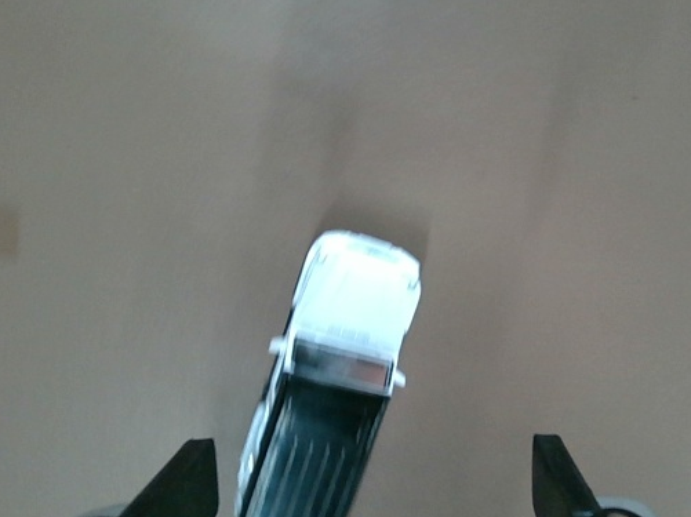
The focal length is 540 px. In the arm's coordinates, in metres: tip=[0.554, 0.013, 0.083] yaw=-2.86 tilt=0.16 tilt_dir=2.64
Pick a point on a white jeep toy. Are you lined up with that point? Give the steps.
White jeep toy: at (337, 385)
Spot straight below the gripper: (370, 375)
Offset right in the picture: about -0.014 m
Offset up in the picture: about 0.000 m
Picture right, in the arm's axes = (cos(yaw), sin(yaw)) = (cos(-2.86), sin(-2.86)) = (-0.961, -0.278)
Picture up, in the arm's axes = (-sin(yaw), cos(yaw)) = (0.278, -0.961)
Move = offset right * picture right + offset up * picture up = -0.014 * (-0.961, -0.278) + 0.000 * (0.278, -0.961) = (0.013, 0.004) m
New position = tip + move = (0.554, 0.013) + (0.013, 0.004) = (0.567, 0.017) m
Length of the move = sqrt(0.013^2 + 0.004^2) = 0.014 m
Lined up (within 0.02 m)? 0.014 < 0.02, so yes
